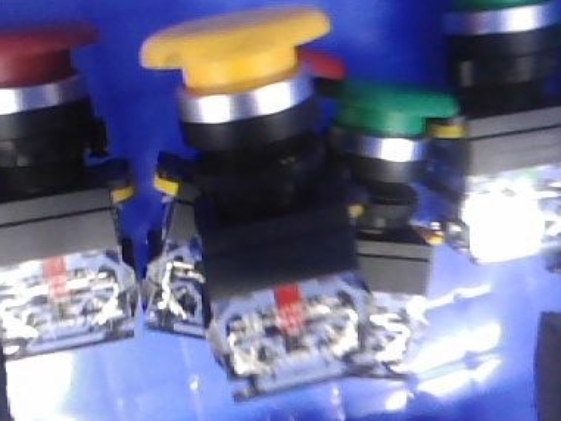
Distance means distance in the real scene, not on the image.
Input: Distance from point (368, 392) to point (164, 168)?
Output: 0.103 meters.
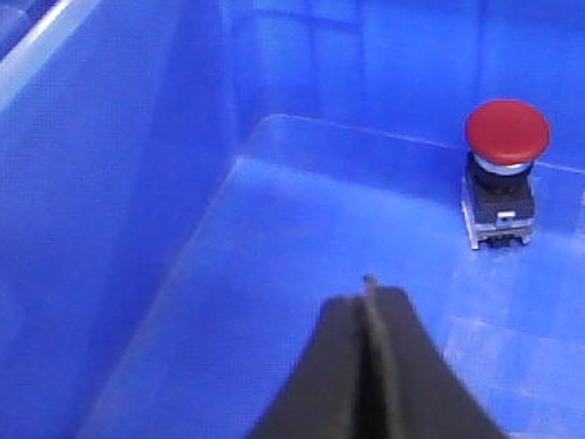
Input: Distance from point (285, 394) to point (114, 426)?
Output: 0.283 meters.
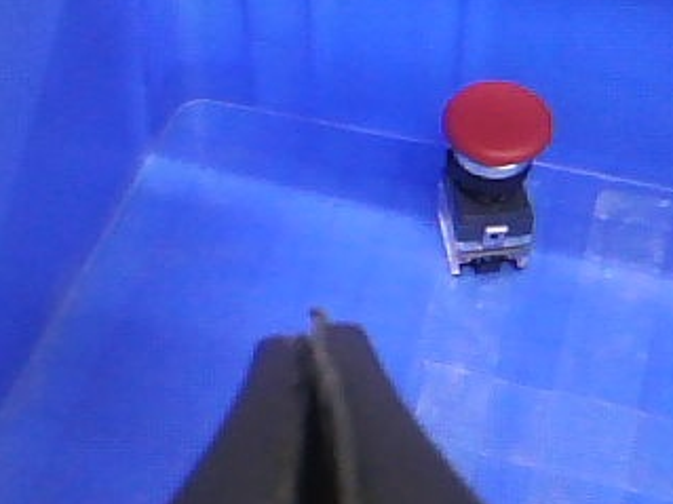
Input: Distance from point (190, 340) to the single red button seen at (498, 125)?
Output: 0.137 meters.
